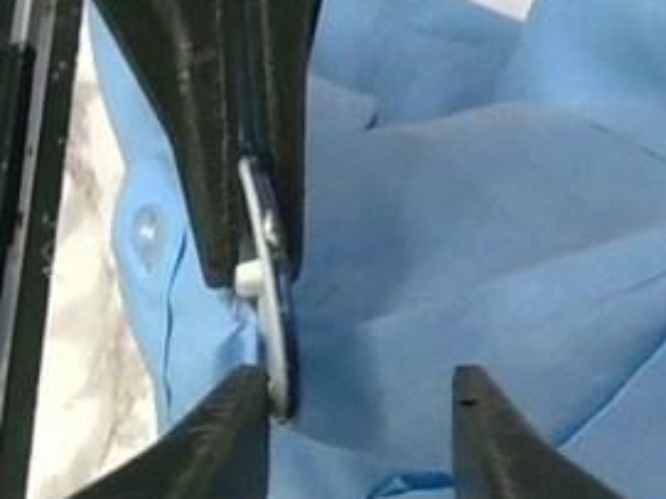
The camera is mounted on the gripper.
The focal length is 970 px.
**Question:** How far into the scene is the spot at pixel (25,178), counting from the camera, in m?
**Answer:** That's 0.514 metres.

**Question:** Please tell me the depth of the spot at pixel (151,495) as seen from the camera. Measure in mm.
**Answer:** Looks like 96 millimetres.

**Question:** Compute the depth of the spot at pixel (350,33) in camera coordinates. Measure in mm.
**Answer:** I'd estimate 419 millimetres.

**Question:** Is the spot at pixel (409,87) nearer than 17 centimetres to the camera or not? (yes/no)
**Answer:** No.

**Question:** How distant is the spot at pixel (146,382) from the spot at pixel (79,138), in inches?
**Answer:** Around 5.5 inches, point to point.

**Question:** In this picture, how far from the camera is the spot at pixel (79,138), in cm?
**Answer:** I'd estimate 49.9 centimetres.

